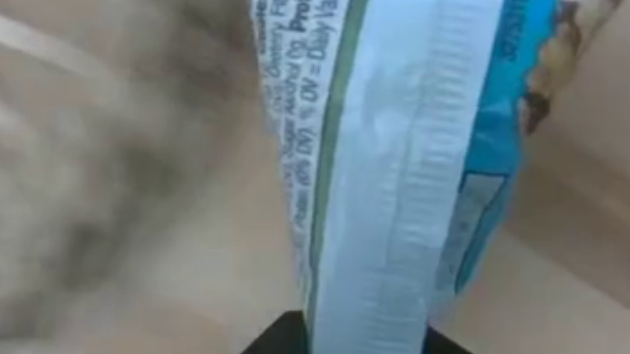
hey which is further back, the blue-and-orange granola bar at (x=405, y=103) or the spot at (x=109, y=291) The spot at (x=109, y=291)
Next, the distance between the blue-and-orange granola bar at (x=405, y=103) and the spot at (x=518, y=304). About 6.8 centimetres
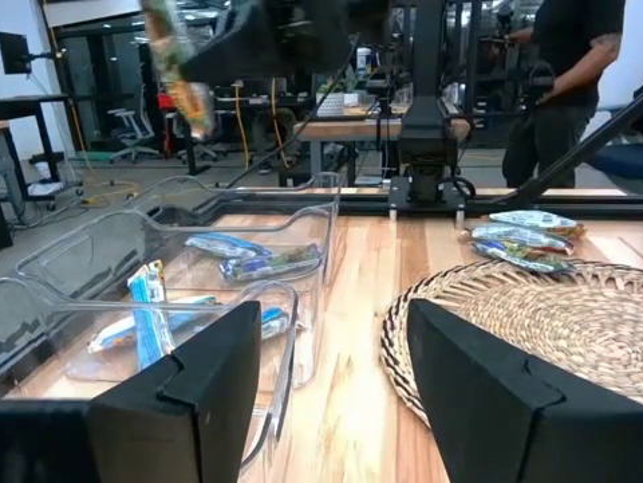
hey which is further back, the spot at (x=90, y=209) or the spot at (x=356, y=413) The spot at (x=90, y=209)
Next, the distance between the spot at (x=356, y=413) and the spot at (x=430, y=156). About 48.3 centimetres
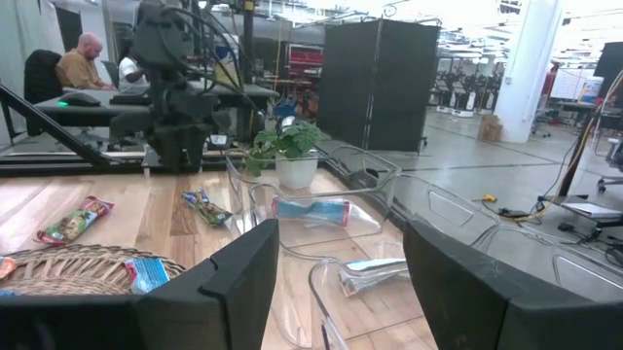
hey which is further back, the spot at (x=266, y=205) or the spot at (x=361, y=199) The spot at (x=361, y=199)
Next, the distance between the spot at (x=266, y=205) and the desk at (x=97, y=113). About 86.5 centimetres
